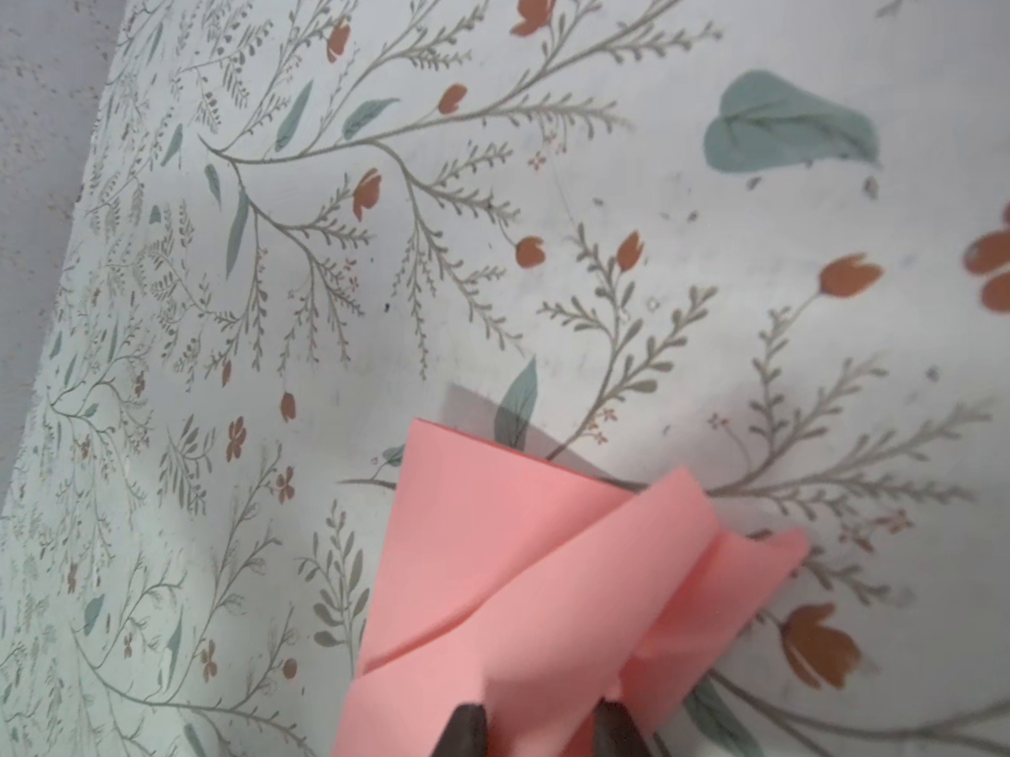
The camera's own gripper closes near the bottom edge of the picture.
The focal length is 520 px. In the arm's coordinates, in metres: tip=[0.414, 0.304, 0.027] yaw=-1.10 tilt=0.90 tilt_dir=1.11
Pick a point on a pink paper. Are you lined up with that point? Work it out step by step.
Pink paper: pixel (565, 593)
Going straight down, the gripper lands at: (540, 732)
Error right in the image ≈ 0.007 m
Error up in the image ≈ 0.023 m
Image right, in the arm's axes = (cos(yaw), sin(yaw)) = (cos(-1.10), sin(-1.10)) = (0.454, -0.891)
Image up, in the arm's axes = (-sin(yaw), cos(yaw)) = (0.891, 0.454)
Move = error right * image right + error up * image up = 0.007 * (0.454, -0.891) + 0.023 * (0.891, 0.454) = (0.024, 0.004) m
Goal = tip + move = (0.414, 0.304) + (0.024, 0.004) = (0.438, 0.308) m
Distance to move = sqrt(0.024^2 + 0.004^2) = 0.024 m
Lined up (within 0.02 m)? 0.024 >= 0.02, so no
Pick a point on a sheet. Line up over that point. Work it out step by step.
Sheet: pixel (864, 251)
Going straight down, the gripper lands at: (540, 732)
Error right in the image ≈ 0.059 m
Error up in the image ≈ 0.074 m
Image right, in the arm's axes = (cos(yaw), sin(yaw)) = (cos(-1.10), sin(-1.10)) = (0.454, -0.891)
Image up, in the arm's axes = (-sin(yaw), cos(yaw)) = (0.891, 0.454)
Move = error right * image right + error up * image up = 0.059 * (0.454, -0.891) + 0.074 * (0.891, 0.454) = (0.093, -0.019) m
Goal = tip + move = (0.414, 0.304) + (0.093, -0.019) = (0.507, 0.285) m
Distance to move = sqrt(0.093^2 + (-0.019)^2) = 0.095 m
Lined up before moving (within 0.02 m)? 0.095 >= 0.02, so no
